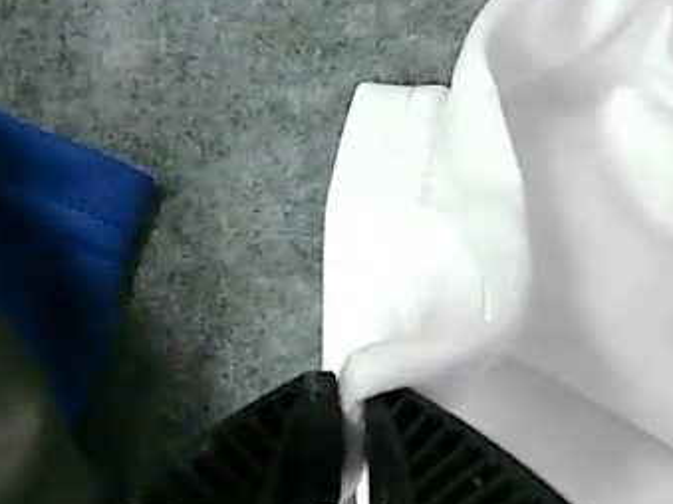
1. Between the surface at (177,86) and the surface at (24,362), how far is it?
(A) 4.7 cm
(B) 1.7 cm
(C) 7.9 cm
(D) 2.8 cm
(C) 7.9 cm
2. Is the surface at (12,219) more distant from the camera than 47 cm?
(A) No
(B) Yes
(A) No
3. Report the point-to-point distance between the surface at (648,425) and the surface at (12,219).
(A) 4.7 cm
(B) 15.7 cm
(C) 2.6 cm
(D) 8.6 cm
(B) 15.7 cm
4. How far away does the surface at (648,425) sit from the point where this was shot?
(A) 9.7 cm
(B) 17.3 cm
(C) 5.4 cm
(B) 17.3 cm
